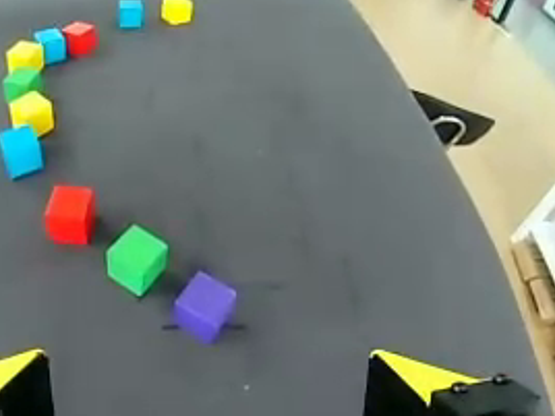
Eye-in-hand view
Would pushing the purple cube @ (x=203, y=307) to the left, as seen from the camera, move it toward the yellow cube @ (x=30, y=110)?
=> yes
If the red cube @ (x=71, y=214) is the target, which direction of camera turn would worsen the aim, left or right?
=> right
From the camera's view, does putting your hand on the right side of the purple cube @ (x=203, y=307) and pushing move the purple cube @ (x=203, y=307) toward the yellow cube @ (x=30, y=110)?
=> yes
